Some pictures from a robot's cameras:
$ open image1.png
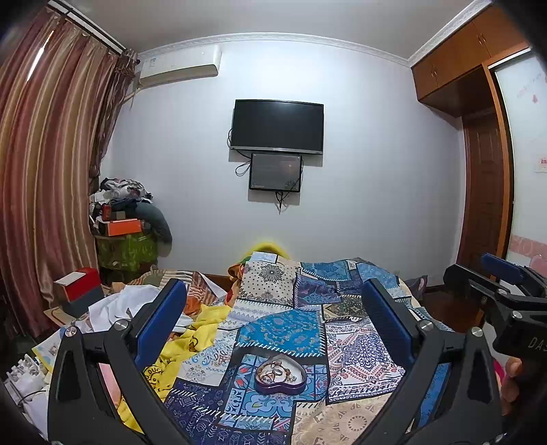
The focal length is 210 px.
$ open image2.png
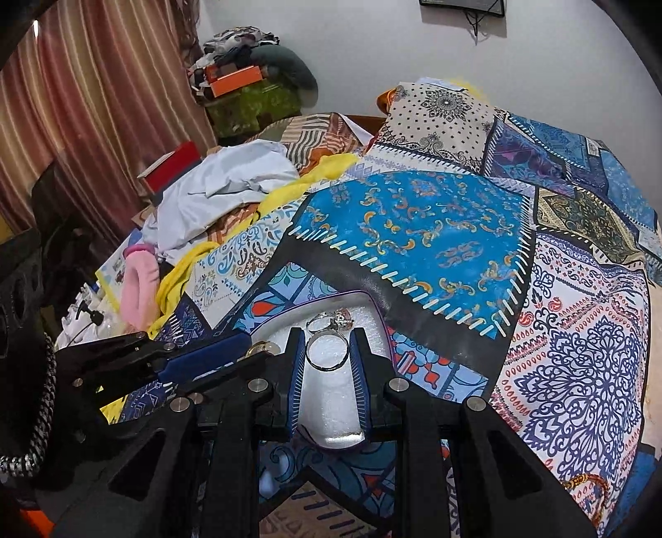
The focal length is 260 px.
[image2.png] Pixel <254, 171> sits 2 feet from the camera.
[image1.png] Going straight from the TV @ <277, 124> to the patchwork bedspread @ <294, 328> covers 5 feet.
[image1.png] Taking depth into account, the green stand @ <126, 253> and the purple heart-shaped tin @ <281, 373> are 5 feet apart.
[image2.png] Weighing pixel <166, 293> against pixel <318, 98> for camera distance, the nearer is pixel <166, 293>.
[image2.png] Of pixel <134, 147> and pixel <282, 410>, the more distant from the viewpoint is pixel <134, 147>.
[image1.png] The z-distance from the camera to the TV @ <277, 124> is 5 feet.
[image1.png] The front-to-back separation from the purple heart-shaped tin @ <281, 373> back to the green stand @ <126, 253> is 3 feet.
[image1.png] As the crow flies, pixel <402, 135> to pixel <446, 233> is 4 feet.
